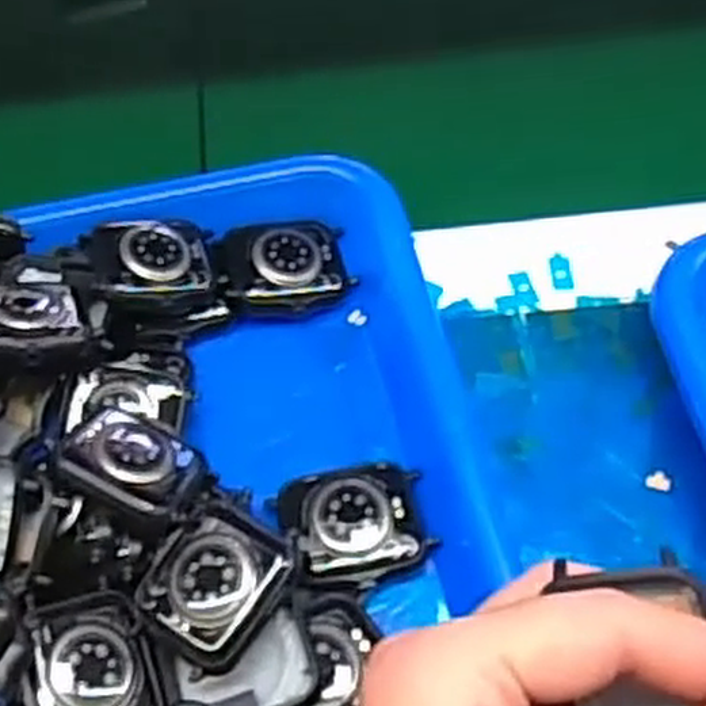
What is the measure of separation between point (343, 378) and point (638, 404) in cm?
9.9

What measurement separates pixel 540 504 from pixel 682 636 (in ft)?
0.42

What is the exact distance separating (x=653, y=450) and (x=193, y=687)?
0.17 m

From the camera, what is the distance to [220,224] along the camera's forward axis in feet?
1.27

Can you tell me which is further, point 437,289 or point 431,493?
point 437,289

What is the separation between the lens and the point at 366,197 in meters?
0.38

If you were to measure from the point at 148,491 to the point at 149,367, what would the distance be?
5.4cm

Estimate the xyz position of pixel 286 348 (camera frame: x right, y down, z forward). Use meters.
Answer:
(-0.024, -0.002, 0.376)

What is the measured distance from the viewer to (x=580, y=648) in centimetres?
22.0

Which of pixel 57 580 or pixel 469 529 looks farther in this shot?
pixel 469 529

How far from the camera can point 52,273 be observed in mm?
373

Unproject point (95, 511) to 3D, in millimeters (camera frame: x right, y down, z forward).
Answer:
(-77, 47, 316)

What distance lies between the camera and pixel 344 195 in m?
0.39

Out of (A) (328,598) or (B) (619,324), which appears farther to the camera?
(B) (619,324)

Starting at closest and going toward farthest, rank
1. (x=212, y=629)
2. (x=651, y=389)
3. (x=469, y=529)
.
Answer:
1. (x=212, y=629)
2. (x=469, y=529)
3. (x=651, y=389)

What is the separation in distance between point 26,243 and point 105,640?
14.7 cm

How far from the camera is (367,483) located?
13.34 inches

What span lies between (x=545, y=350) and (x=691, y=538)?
0.08 m

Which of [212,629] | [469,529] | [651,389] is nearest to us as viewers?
[212,629]

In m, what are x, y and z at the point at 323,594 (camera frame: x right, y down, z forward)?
(-0.010, 0.071, 0.323)

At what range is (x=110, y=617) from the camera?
0.31 meters

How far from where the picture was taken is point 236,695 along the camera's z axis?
302 mm

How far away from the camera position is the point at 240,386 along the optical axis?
1.214 feet
